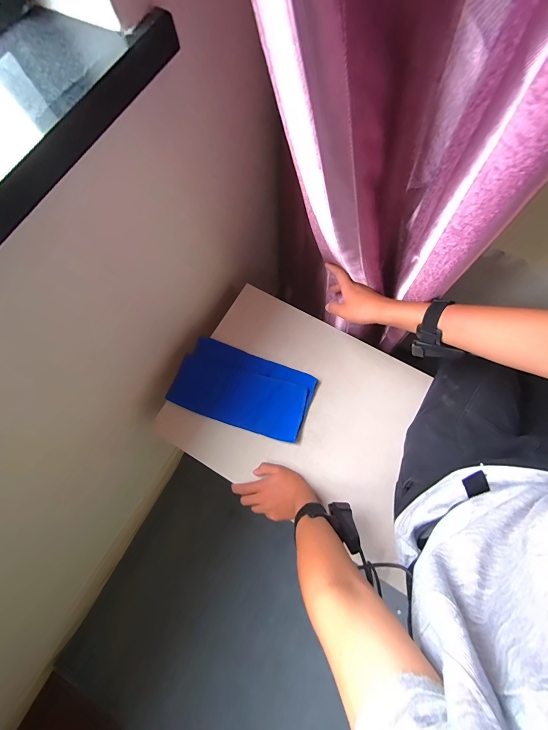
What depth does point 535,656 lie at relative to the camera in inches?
6.17

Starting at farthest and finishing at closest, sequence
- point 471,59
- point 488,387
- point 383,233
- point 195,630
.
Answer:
point 195,630 > point 488,387 > point 383,233 > point 471,59

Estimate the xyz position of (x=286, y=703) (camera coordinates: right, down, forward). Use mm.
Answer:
(42, 1141, 968)

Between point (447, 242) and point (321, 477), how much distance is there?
0.459 meters

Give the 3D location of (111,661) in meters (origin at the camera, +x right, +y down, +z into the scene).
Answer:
(-0.515, 0.941, 0.910)

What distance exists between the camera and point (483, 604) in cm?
22.6

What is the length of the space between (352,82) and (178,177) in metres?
0.399

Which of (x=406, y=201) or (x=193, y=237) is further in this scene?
(x=193, y=237)

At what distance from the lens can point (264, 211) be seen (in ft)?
1.792

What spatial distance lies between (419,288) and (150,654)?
135.4cm

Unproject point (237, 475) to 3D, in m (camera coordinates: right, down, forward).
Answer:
(-0.073, 0.222, 0.574)

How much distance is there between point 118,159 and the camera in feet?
1.541

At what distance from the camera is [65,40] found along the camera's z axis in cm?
28.8

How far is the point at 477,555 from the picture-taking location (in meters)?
0.257

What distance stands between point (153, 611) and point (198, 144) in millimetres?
1399

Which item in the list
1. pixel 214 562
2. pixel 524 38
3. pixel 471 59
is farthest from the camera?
pixel 214 562

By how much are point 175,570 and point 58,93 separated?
1.357 metres

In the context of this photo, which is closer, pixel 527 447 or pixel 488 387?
pixel 527 447

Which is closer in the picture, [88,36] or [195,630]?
[88,36]

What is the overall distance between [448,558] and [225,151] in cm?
63.2

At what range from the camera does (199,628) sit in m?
1.034

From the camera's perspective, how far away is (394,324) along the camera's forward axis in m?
0.451

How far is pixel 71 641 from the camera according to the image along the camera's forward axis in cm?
90.6
